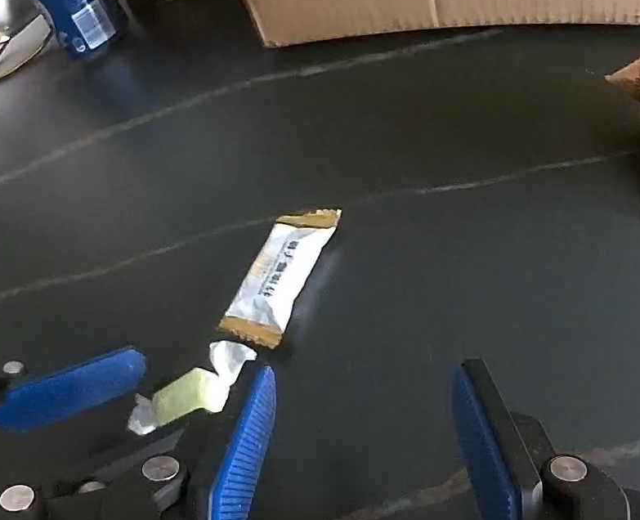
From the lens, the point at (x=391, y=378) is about 154 mm away.
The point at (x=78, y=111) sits 329 mm from the camera.
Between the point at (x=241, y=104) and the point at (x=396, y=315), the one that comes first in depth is the point at (x=396, y=315).
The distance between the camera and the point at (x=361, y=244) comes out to 187 mm.
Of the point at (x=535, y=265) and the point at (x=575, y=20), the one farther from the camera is the point at (x=575, y=20).
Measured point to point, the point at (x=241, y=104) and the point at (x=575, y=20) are 186 mm apart.
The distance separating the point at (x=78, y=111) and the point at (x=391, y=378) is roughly 303 mm.
